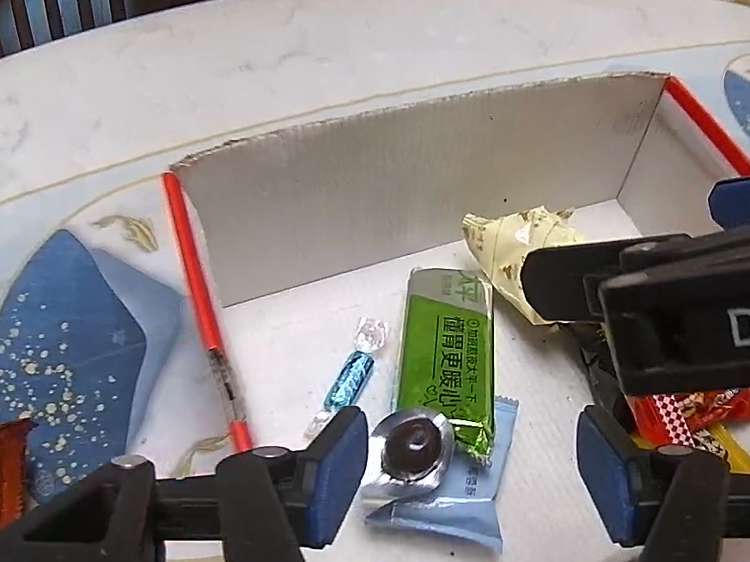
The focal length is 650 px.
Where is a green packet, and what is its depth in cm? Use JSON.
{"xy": [448, 312], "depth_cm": 32.6}
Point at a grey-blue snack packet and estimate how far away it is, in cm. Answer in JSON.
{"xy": [459, 510], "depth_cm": 26.6}
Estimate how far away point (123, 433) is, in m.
0.281
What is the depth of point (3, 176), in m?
0.360
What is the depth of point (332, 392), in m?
0.304
